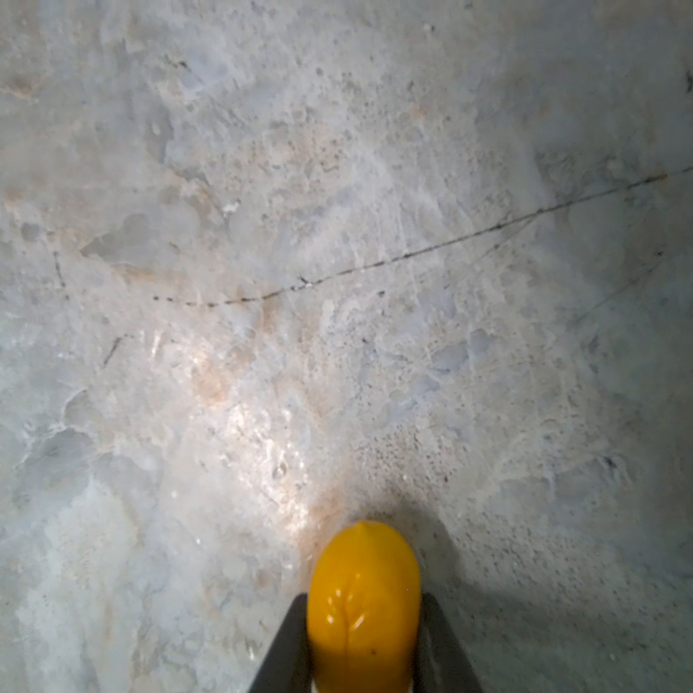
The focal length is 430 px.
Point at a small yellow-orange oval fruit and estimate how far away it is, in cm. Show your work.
Pixel: (363, 601)
Edge pixels: (308, 637), (415, 642)
Size in the image = √((415 − 308)² + (642 − 637)²) = 107 px
Actual size ≈ 2.0 cm
Depth = focal length × actual size / size in the image = 430 × 2.0 / 107 = 8.0 cm
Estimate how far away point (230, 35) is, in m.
0.102
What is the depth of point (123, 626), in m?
0.108
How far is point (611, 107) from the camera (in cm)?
9.1
